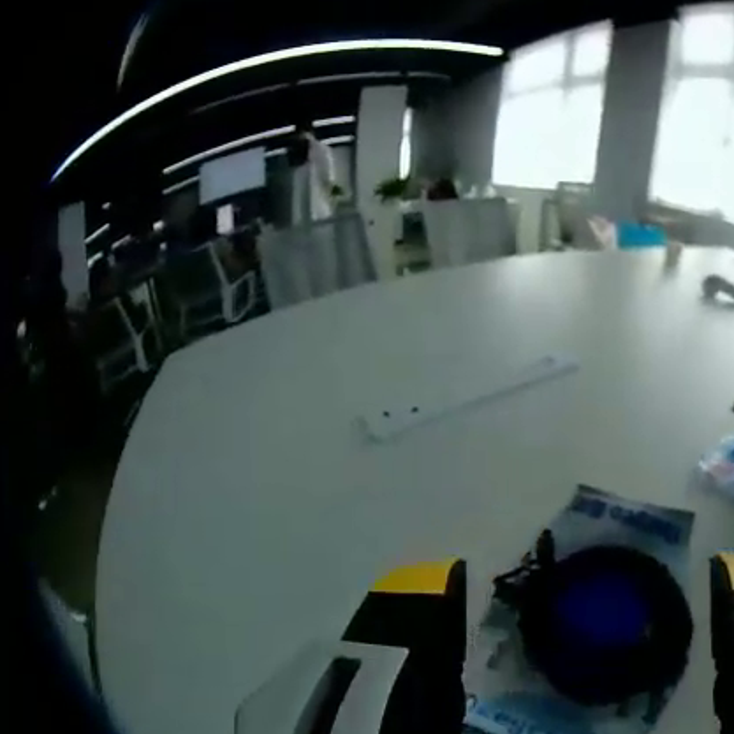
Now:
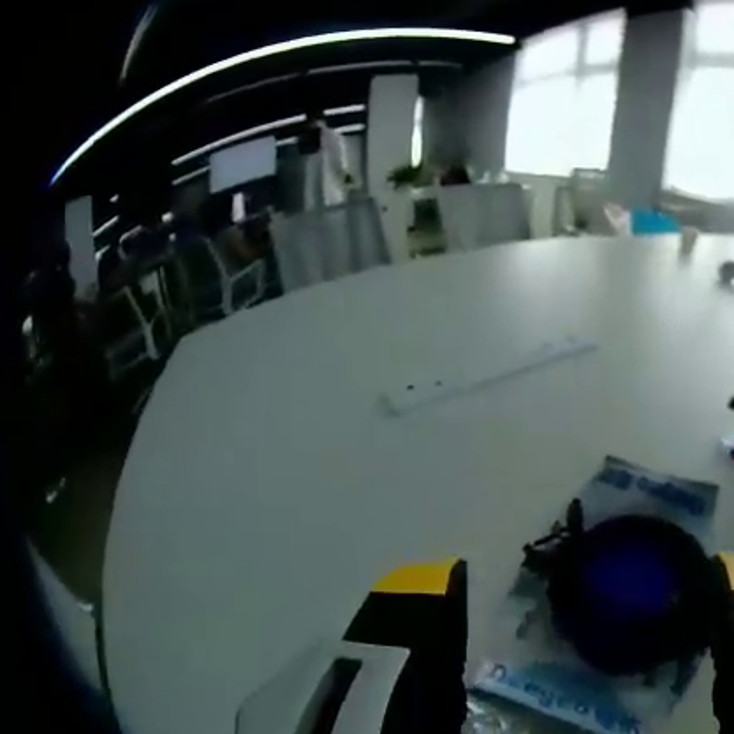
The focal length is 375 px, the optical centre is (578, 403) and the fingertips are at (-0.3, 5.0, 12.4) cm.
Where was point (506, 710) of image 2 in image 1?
out of view
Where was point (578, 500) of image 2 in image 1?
[549, 531]
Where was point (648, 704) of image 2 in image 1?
out of view
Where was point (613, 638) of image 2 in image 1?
[586, 668]
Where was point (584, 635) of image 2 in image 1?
[556, 666]
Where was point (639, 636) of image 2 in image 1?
[611, 667]
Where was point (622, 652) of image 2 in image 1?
[595, 681]
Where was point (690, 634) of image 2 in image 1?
[663, 666]
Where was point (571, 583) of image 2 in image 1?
[542, 615]
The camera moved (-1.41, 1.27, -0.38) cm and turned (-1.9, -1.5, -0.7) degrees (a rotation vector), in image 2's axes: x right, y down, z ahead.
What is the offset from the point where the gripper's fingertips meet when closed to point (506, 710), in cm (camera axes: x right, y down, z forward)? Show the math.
In image 1: out of view, so can't triangulate
Estimated depth: about 13.6 cm
Right of the camera: about -3.6 cm
Down from the camera: about 15.2 cm
From the fingertips = (right, down, depth) - fingertips = (-3.6, 15.2, 13.6) - (-0.3, 5.0, 12.4) = (-3.3, 10.2, 1.2) cm
If I closed now, would that point be between the fingertips? no
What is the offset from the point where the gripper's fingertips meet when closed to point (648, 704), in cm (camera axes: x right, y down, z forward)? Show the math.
In image 1: out of view, so can't triangulate
Estimated depth: about 16.0 cm
Right of the camera: about 4.0 cm
Down from the camera: about 17.3 cm
From the fingertips = (right, down, depth) - fingertips = (4.0, 17.3, 16.0) - (-0.3, 5.0, 12.4) = (4.3, 12.3, 3.6) cm
If I closed now, would that point be between the fingertips? no
